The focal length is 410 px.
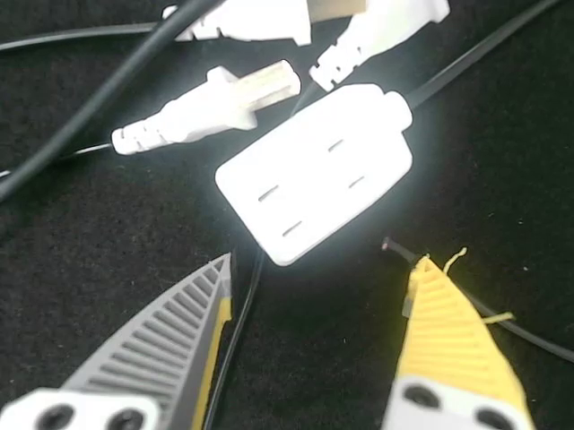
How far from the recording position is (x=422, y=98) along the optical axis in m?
0.125

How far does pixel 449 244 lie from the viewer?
0.137m

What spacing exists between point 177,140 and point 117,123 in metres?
0.023

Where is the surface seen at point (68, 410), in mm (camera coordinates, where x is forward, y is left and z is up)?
(68, 35, -34)

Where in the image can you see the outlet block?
[314,170]

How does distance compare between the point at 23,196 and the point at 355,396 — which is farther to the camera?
the point at 355,396

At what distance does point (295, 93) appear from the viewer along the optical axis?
111mm

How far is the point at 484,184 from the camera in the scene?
134mm

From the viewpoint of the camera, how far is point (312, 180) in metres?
0.105

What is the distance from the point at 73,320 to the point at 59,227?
0.031 meters

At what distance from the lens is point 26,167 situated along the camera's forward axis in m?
0.116

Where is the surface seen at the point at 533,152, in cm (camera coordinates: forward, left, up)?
(13.2, -8.3, 1.9)

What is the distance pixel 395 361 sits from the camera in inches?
5.71

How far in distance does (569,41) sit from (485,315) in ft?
0.303

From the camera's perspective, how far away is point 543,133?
13.1 centimetres

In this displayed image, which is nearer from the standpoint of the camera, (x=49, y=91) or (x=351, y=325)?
(x=49, y=91)

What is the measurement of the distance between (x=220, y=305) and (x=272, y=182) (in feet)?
0.117
